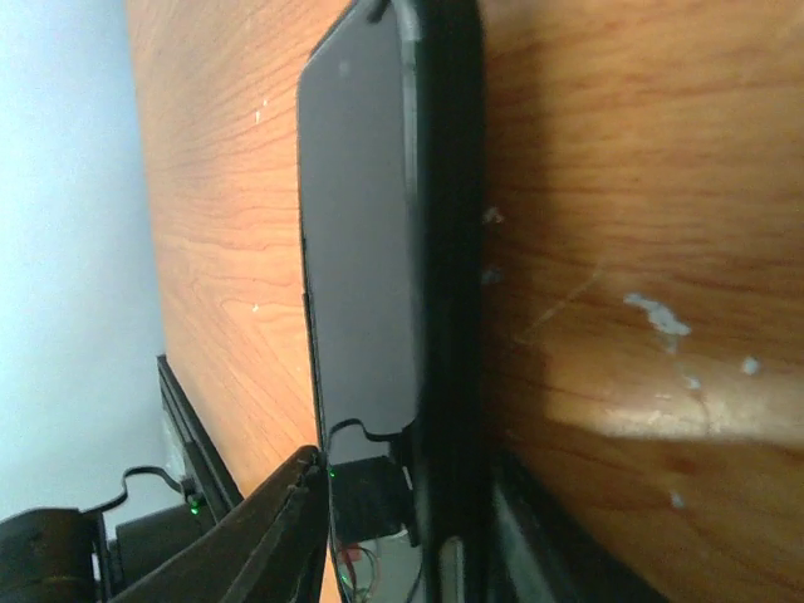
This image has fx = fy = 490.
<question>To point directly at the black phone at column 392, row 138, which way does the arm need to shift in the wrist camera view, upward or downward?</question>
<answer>up</answer>
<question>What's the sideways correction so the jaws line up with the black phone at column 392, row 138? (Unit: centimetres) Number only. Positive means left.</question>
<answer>+0.3</answer>
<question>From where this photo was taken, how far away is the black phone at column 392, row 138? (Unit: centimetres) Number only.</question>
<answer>7.0</answer>
